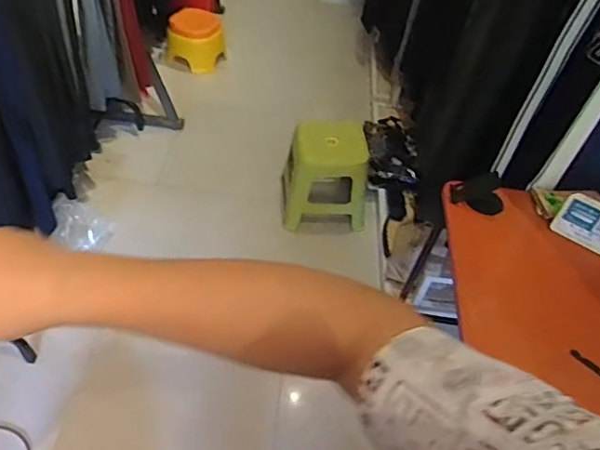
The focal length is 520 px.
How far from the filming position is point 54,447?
137.3 cm

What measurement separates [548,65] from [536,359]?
1.976 feet

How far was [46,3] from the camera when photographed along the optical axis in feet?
4.141

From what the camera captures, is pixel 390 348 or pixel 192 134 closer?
pixel 390 348

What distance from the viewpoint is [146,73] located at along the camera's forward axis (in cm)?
204.7

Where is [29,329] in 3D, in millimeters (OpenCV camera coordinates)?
(-181, 70, 341)

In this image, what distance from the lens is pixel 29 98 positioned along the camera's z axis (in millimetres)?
1258

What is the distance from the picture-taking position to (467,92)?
139.2cm

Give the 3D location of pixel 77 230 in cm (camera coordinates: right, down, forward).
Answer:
(-76.5, 1.7, 176.0)

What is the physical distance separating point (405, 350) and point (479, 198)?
940mm

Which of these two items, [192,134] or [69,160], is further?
[192,134]

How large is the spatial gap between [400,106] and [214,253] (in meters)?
1.109

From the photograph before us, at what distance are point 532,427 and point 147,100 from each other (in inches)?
91.19

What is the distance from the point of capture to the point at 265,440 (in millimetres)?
1326

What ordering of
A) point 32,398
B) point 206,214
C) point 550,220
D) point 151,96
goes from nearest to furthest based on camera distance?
point 550,220, point 32,398, point 206,214, point 151,96

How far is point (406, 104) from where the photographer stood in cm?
240.5

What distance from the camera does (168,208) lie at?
2.047 meters

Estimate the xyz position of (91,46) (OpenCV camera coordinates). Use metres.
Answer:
(-0.676, -0.581, 1.660)

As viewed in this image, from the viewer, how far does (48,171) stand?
4.680ft

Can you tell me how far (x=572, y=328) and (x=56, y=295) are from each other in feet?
3.203

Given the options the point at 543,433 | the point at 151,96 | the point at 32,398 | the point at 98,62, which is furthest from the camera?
the point at 151,96

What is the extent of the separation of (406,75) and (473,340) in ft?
4.728

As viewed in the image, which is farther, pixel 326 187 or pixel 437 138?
pixel 326 187
